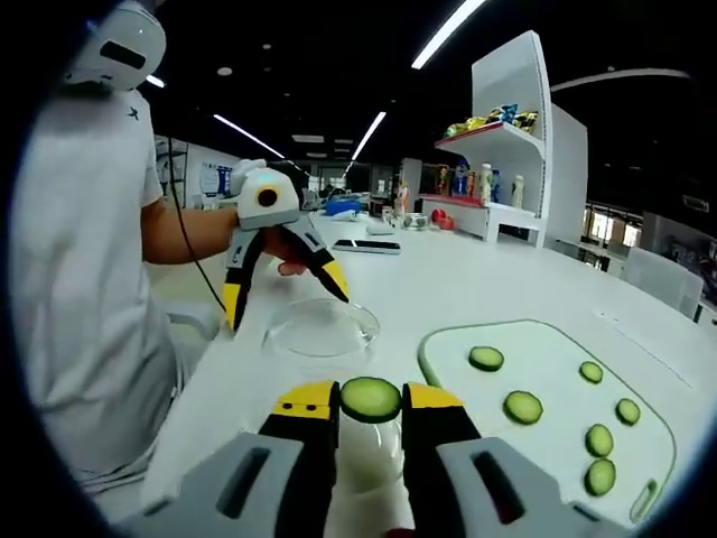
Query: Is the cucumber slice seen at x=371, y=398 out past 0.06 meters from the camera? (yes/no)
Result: yes
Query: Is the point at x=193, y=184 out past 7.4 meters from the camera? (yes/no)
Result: no
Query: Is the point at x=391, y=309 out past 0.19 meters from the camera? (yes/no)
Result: yes
